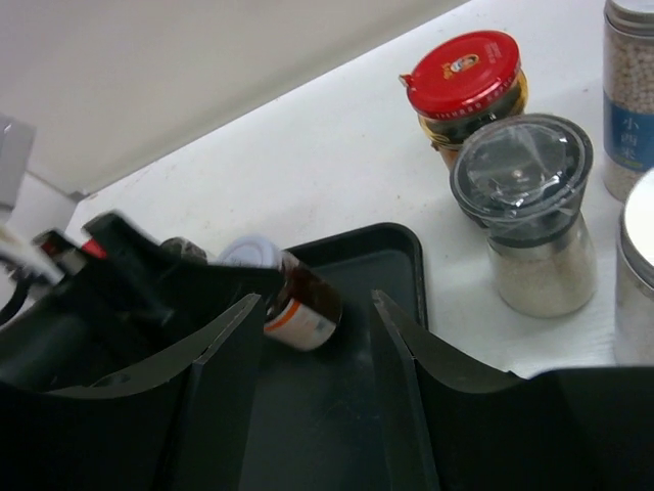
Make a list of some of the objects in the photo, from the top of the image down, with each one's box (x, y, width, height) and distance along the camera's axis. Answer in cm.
1. clear glass jar: [604, 0, 50, 202]; 18.9 cm
2. red lid glass jar: [401, 31, 127, 140]; 22.5 cm
3. clear glass jar: [418, 72, 110, 99]; 24.7 cm
4. clear glass jar: [451, 115, 146, 202]; 18.2 cm
5. black tray: [240, 223, 187, 268]; 31.7 cm
6. white lid jar: [217, 235, 125, 116]; 29.8 cm

